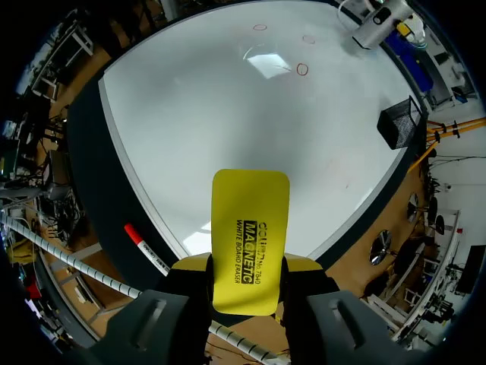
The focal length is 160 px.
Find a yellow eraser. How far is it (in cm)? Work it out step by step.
Location: (250, 220)
Opposite edges: (210, 240), (285, 244)
Apparent size = sqrt((285 - 210)^2 + (244 - 240)^2) = 75 px
True size ≈ 4.5 cm
Depth = focal length * true size / apparent size = 160 * 4.5 / 75 = 9.6 cm
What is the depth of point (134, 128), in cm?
20.3
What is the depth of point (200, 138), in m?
0.212
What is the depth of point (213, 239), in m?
0.090
